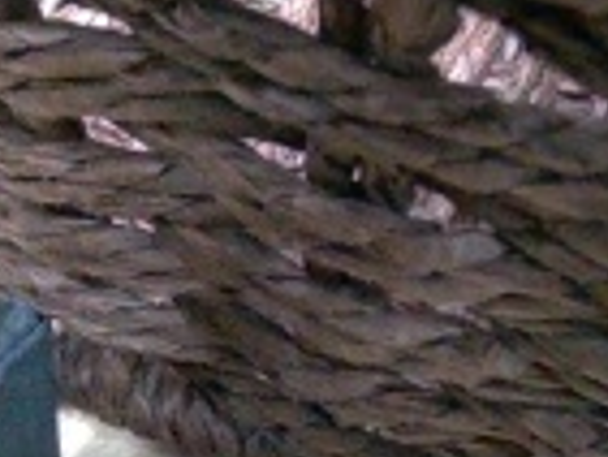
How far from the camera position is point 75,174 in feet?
0.21

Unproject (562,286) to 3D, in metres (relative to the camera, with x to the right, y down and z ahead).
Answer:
(0.014, 0.003, 0.051)

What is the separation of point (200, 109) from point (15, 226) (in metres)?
0.03

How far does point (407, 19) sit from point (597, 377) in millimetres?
25

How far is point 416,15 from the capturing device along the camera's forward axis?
0.04m

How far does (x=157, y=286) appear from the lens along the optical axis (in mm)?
73

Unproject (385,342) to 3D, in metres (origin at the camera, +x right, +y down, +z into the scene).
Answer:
(0.005, 0.007, 0.061)

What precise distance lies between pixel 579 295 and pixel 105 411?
0.184 ft

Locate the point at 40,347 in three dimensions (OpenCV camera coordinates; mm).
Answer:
(-23, 10, 81)

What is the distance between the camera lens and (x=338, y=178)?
54mm

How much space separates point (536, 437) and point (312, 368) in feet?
0.06

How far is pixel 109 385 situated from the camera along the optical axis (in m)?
0.09

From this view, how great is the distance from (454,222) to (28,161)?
0.03 meters

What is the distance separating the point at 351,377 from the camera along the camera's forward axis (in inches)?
2.70

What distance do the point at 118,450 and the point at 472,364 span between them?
5.1 centimetres

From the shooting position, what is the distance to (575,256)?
4.8 cm

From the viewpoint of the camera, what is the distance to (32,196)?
6.9 centimetres

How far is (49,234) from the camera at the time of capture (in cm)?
7.3
